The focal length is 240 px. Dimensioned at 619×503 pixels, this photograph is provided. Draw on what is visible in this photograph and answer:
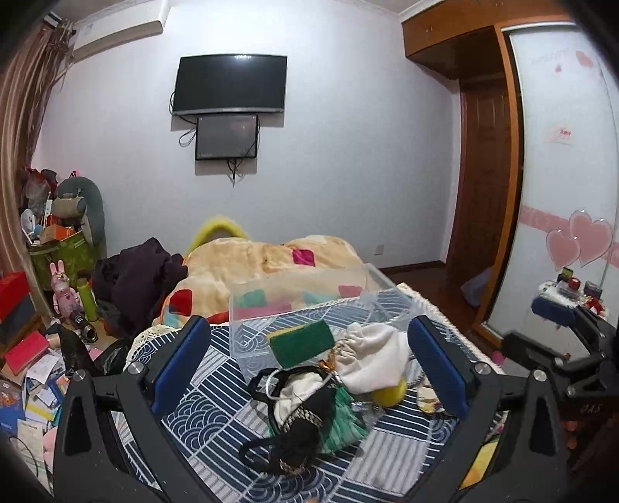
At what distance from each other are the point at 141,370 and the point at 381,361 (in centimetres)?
23.3

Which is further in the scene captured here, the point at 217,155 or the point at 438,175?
the point at 438,175

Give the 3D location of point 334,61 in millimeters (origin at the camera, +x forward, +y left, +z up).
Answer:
(1370, -188, 1419)

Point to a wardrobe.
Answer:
[560,154]

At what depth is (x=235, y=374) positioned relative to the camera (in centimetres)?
29.0

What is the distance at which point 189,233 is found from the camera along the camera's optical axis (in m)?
1.49

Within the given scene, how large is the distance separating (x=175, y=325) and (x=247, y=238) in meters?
1.10

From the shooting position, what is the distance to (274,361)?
0.26 meters

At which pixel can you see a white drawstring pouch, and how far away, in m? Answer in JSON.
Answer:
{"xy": [371, 358], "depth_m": 0.237}

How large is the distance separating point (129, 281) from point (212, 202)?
39.16 inches

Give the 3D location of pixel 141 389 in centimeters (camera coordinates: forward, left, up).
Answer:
(5.4, 5.6, -4.7)

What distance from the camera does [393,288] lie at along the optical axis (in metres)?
0.36

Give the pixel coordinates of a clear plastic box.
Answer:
[305,305]

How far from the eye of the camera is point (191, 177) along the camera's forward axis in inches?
54.19

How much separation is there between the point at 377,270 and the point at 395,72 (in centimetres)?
201.3

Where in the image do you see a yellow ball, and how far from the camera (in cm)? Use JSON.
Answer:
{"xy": [390, 390], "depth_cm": 22.6}

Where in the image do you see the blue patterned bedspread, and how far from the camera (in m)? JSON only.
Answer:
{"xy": [216, 390], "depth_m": 0.261}

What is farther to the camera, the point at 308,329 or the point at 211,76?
the point at 211,76

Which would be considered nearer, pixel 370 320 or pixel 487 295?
pixel 370 320

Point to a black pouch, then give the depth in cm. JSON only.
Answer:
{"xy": [298, 437], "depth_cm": 14.5}

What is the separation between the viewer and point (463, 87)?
160.8 cm

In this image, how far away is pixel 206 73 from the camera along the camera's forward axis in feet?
3.62

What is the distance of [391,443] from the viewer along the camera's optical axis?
0.19 meters
